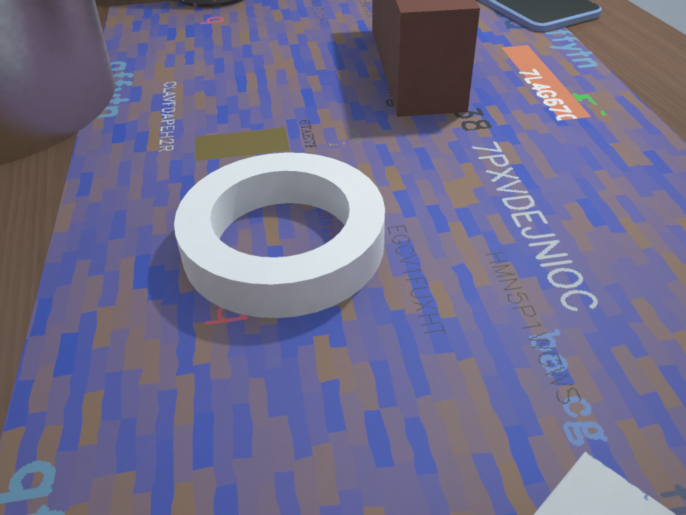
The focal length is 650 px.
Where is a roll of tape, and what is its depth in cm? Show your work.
Position in the image: (281, 276)
Edge pixels: (178, 243), (383, 226)
Apparent span = √((383 − 178)² + (243 − 226)²) = 206 px
Actual span ≈ 10.7 cm
Depth = focal length × actual span / apparent span = 650 × 10.7 / 206 = 33.8 cm
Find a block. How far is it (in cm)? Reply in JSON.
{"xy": [426, 53], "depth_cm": 44.1}
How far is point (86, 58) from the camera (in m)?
0.46
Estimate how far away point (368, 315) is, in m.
0.33
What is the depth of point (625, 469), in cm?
26.3
